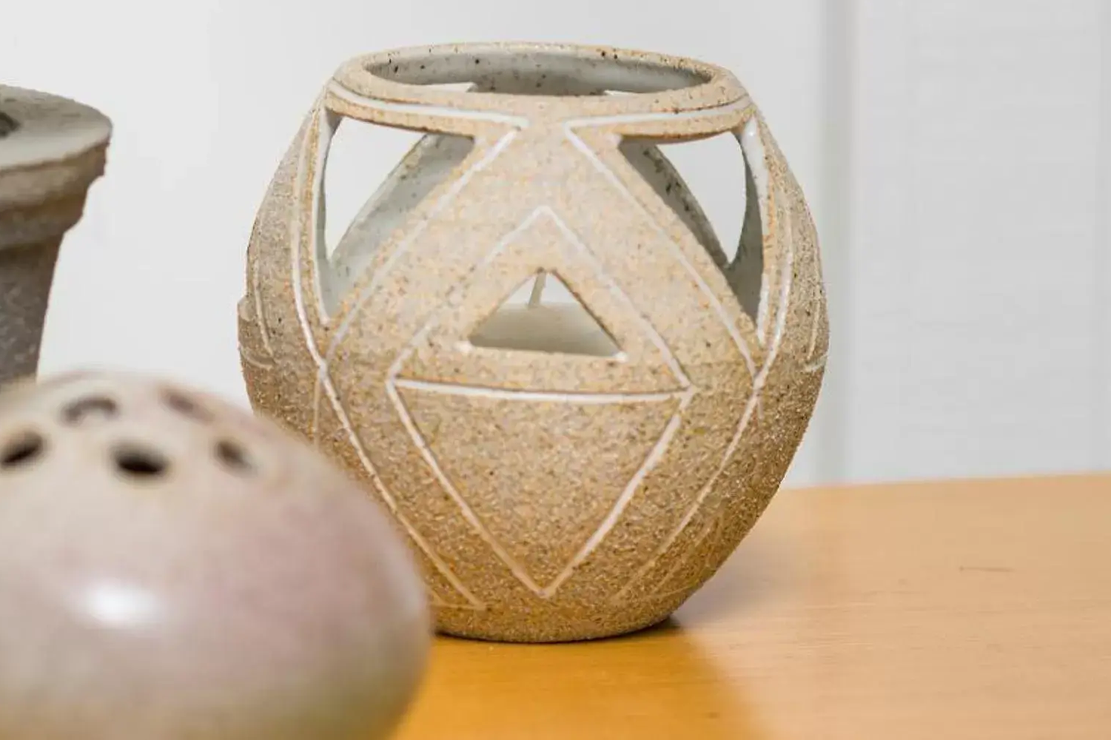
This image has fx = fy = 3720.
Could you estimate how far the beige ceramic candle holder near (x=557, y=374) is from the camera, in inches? Close to 27.2 inches.
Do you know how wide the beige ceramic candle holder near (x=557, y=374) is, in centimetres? I'd say 10.4 centimetres.
